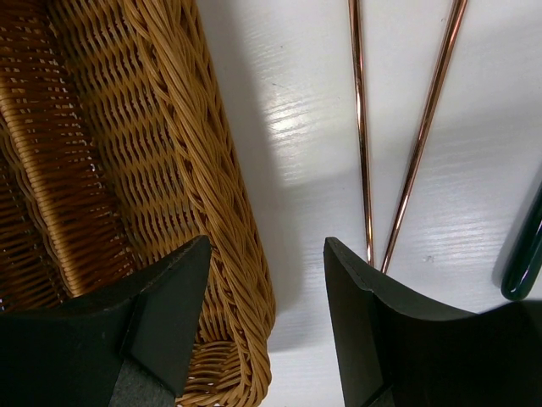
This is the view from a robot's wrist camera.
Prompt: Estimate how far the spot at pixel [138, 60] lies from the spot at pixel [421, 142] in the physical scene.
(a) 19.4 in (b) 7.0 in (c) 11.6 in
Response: (b)

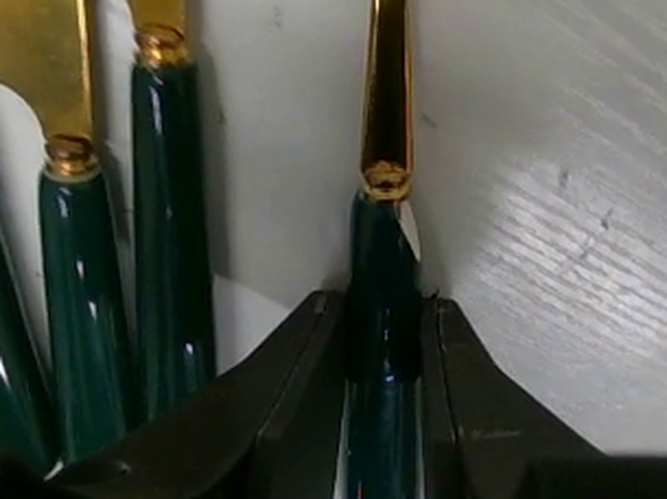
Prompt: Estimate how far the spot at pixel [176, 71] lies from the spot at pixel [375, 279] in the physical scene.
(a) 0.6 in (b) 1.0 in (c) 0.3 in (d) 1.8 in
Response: (d)

